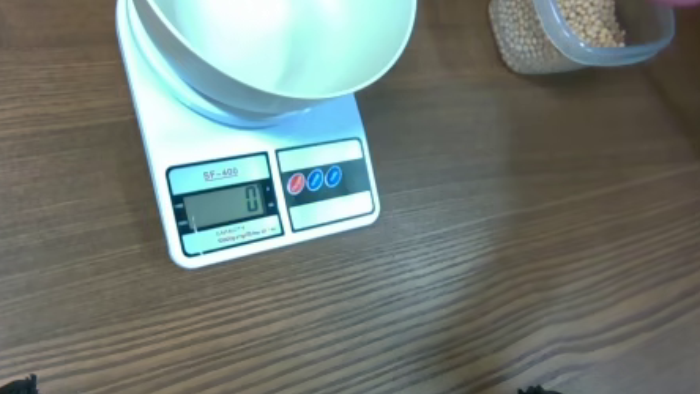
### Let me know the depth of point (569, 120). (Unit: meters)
0.520 m.

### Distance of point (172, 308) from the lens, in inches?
11.7 in.

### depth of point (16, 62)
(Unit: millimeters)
286 mm.

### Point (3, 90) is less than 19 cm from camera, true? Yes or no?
No.

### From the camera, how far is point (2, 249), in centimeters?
25.9 cm.

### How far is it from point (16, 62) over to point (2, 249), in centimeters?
11.2 cm.

